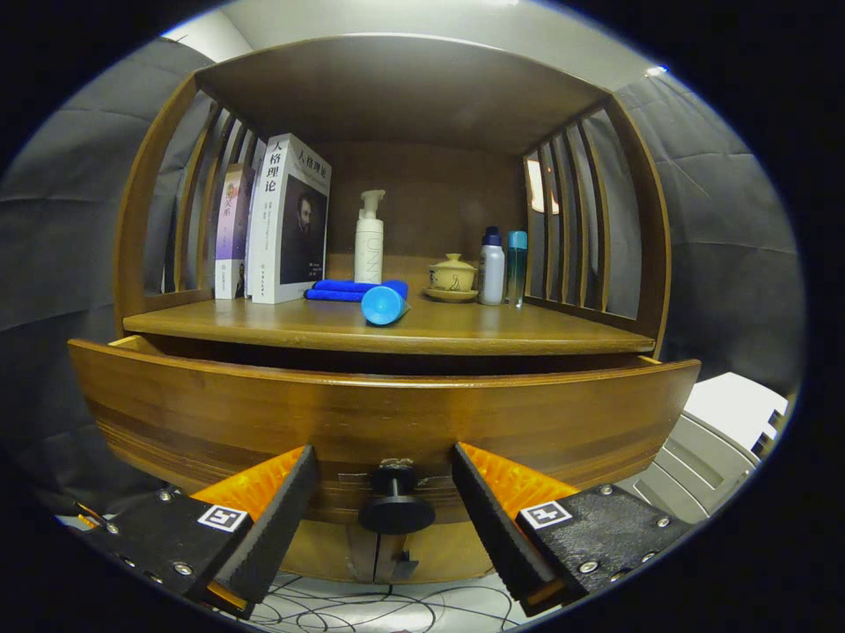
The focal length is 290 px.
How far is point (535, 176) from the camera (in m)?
0.428
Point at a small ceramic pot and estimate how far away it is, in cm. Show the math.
Location: (449, 273)
Endpoints: (429, 272), (475, 272)
Span in the image = 475 - 429 = 46 px
Physical span ≈ 6.8 cm
Depth = focal length · physical span / span in the image = 290 · 6.8 / 46 = 42.9 cm
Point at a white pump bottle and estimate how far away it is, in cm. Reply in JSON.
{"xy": [371, 227], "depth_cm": 40.7}
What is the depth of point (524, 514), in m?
0.064
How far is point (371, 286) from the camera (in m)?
0.380
